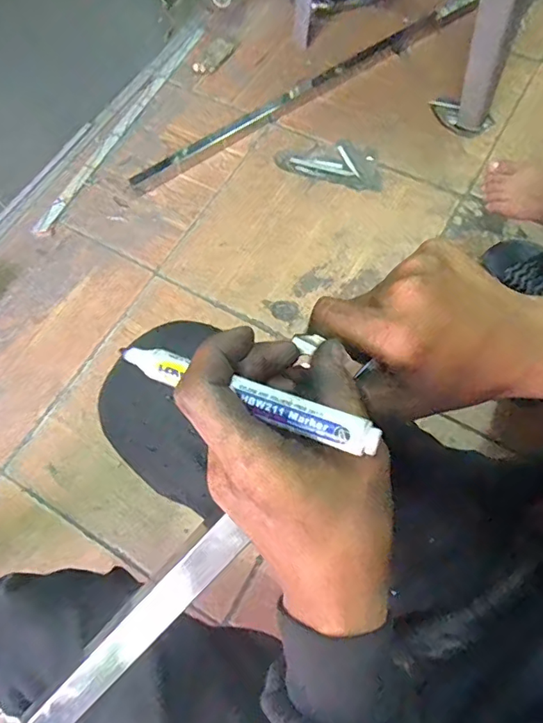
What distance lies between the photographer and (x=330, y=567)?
21.1cm

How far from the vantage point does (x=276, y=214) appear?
92.2 centimetres

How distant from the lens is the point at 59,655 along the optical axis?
1.241 ft

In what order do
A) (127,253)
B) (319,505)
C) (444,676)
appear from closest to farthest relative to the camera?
1. (319,505)
2. (444,676)
3. (127,253)

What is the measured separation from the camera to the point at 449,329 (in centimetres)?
23.8

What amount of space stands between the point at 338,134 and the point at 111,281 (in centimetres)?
53.1

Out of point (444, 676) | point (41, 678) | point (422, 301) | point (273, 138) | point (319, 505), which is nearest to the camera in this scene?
point (319, 505)

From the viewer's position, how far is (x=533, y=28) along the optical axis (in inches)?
43.57

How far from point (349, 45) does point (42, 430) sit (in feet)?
3.53

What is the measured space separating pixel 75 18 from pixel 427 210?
782mm

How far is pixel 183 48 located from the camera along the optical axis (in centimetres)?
113.3

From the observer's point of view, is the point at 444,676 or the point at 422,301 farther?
the point at 444,676

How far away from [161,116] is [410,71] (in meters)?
0.54

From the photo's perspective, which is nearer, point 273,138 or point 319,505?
point 319,505

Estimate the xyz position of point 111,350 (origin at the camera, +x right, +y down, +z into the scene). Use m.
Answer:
(-0.264, -0.017, 0.832)

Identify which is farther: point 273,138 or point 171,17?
point 171,17

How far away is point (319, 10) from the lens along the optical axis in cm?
114.4

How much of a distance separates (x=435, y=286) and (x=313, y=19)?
1184 mm

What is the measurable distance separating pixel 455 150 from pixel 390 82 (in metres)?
0.23

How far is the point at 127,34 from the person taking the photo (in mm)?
1070

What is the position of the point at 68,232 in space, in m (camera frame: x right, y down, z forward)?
(-0.377, -0.239, 0.932)

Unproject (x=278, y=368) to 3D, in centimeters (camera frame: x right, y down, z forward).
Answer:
(0.4, 0.4, 25.8)

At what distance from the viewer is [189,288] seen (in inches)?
34.40
